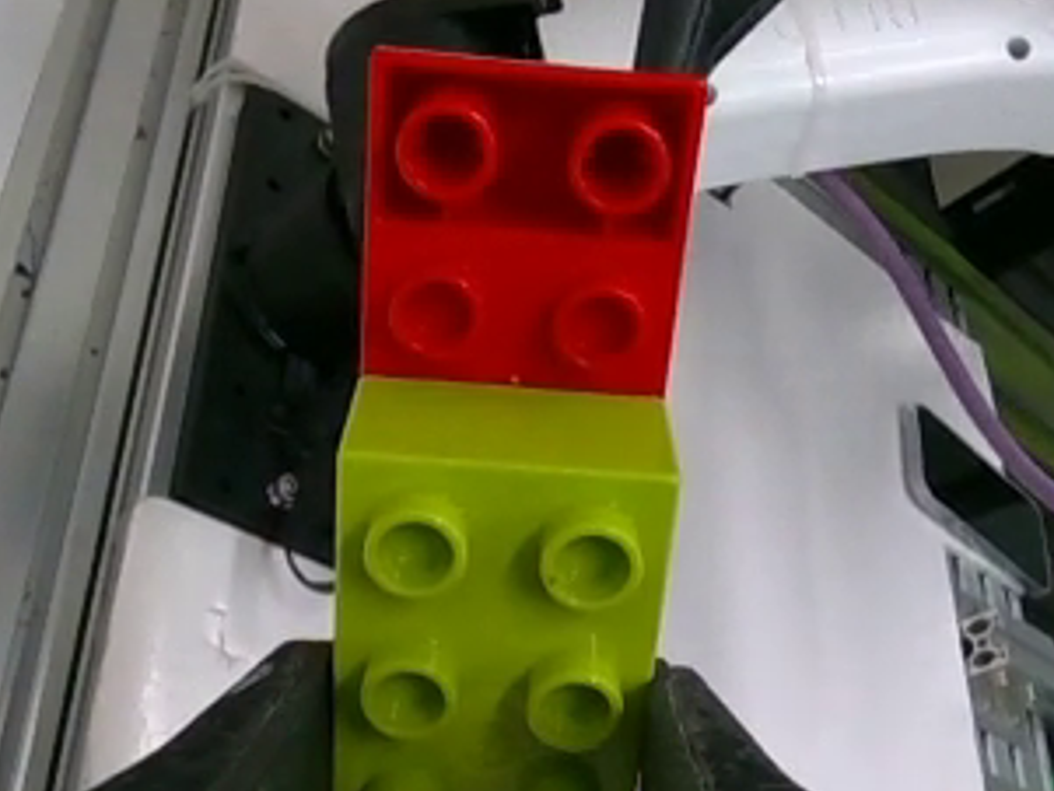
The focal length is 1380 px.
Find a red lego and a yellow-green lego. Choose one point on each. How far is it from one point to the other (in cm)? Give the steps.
Red lego: pixel (527, 180), depth ~ 13.3 cm
Yellow-green lego: pixel (505, 512), depth ~ 12.7 cm
Difference across the image ~ 3.2 cm
Depth difference = 13.3 - 12.7 = 0.6 cm
Total distance = sqrt(difference across the image**2 + depth difference**2) = sqrt(3.2**2 + 0.6**2) = 3.3 cm
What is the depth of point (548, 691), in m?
0.130
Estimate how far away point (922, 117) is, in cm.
42.2
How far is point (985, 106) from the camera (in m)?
0.423
